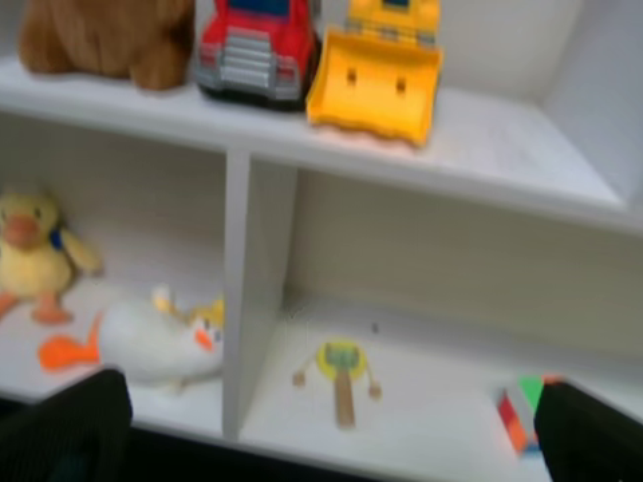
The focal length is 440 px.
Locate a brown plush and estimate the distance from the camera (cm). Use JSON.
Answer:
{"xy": [114, 34], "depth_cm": 27.7}

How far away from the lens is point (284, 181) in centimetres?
37.7

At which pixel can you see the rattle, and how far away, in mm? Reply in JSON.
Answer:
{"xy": [340, 375], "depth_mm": 441}

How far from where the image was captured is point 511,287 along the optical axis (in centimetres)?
49.7

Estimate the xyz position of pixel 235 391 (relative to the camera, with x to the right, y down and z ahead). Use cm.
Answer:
(-6.5, 11.4, 33.3)

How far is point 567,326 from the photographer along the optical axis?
0.515 meters

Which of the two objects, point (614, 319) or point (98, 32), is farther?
point (614, 319)

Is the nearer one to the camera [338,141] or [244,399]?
[338,141]

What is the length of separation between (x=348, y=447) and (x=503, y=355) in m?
0.225

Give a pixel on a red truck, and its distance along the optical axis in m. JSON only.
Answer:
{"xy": [261, 47], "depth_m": 0.270}

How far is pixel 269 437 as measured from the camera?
37.7 centimetres

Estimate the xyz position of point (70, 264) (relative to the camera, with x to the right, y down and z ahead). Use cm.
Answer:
(-28.2, 2.6, 50.1)

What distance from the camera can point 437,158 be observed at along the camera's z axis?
26.1 cm

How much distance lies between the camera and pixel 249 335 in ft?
1.097

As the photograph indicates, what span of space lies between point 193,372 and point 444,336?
284mm

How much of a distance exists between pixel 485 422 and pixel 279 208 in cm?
28.6

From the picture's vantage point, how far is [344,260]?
0.504 metres

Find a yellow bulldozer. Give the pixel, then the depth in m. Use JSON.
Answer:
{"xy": [381, 72], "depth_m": 0.277}

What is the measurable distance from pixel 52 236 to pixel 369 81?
38.9 cm

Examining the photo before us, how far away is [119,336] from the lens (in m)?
0.372

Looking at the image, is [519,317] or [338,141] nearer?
[338,141]
